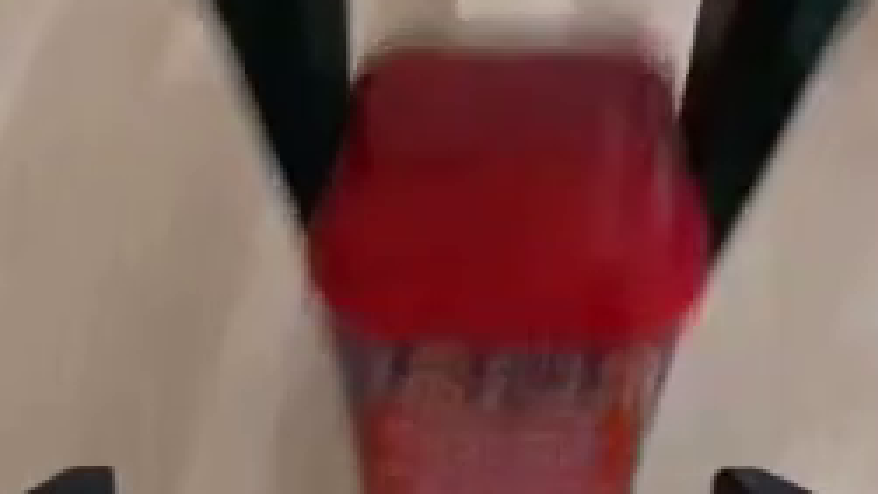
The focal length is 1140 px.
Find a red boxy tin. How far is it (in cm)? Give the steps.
Location: (505, 229)
Edge pixels: (344, 359), (666, 359)
Size in the image = 666 - 344 = 322 px
Real size: about 3.8 cm
Distance = focal length * real size / size in the image = 1140 * 3.8 / 322 = 13.5 cm
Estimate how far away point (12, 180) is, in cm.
35.3
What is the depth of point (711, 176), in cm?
14.6
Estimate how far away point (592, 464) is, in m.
0.145
